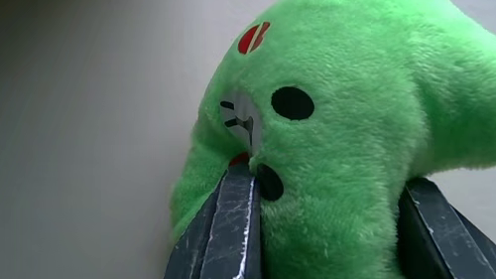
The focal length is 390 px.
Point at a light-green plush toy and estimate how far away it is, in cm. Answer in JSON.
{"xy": [371, 119], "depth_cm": 7.3}
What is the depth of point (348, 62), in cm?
7.7
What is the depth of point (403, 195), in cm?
7.8
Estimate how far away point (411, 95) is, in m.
0.075
